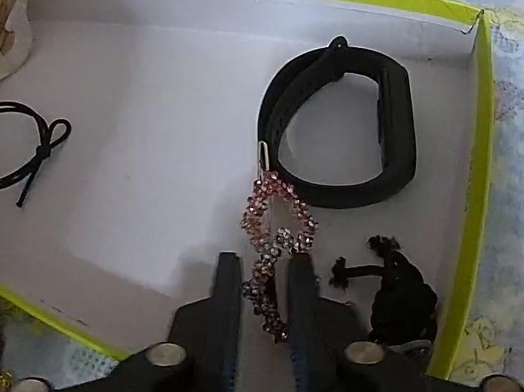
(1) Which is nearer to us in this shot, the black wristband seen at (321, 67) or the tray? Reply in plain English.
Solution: Out of the black wristband seen at (321, 67) and the tray, closest to the camera is the black wristband.
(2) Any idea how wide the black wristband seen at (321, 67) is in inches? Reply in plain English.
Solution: The black wristband seen at (321, 67) measures 2.1 in across.
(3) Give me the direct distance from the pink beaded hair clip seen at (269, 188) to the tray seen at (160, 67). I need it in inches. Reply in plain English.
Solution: The direct distance between the pink beaded hair clip seen at (269, 188) and the tray seen at (160, 67) works out to 3.8 in.
